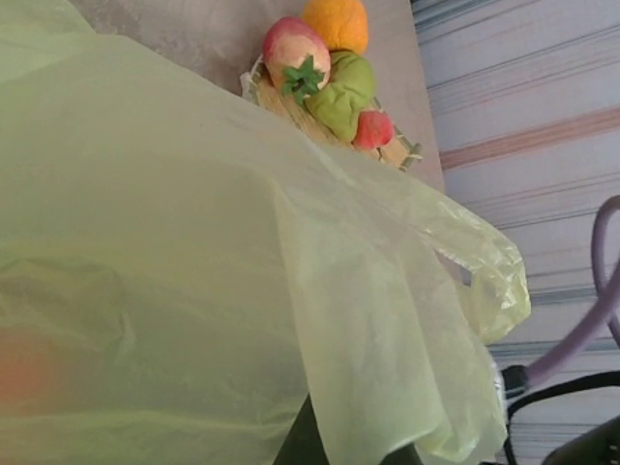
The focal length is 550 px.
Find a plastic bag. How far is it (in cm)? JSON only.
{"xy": [140, 263], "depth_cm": 22.7}
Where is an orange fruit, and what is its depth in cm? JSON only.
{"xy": [335, 13], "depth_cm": 47.4}
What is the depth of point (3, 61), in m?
0.24
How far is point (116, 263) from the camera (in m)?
0.23
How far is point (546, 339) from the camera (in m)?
0.77
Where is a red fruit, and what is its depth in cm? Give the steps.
Location: (375, 124)
Opposite edges: (373, 110), (373, 148)
Size in pixels = 148 − 110 = 38 px
Real size ≈ 3.8 cm
Distance = focal length × real size / size in pixels = 550 × 3.8 / 38 = 55.0 cm
